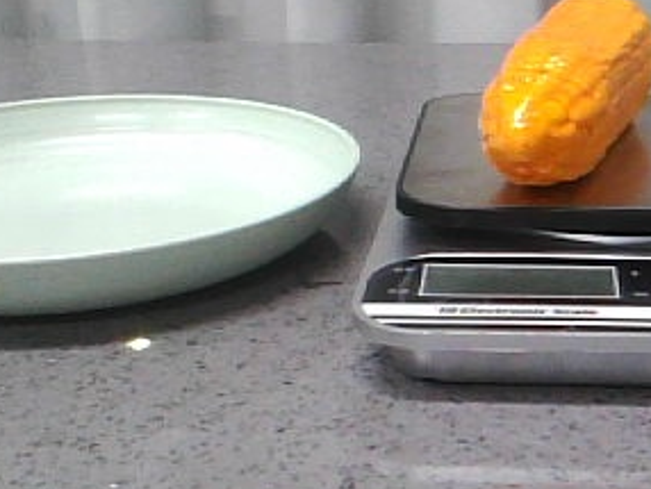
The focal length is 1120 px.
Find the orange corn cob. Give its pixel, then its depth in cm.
(565, 94), 31.7 cm
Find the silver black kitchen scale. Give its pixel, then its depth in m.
(481, 278), 0.322 m
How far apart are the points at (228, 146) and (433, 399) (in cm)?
22.2
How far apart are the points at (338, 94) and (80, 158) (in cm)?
32.8
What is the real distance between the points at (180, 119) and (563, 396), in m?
0.26
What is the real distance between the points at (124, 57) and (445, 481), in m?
0.58
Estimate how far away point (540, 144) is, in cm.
30.7
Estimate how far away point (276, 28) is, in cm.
81.8
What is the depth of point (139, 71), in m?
0.78
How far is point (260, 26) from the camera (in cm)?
82.6
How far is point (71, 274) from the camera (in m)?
0.31
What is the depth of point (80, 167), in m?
0.47
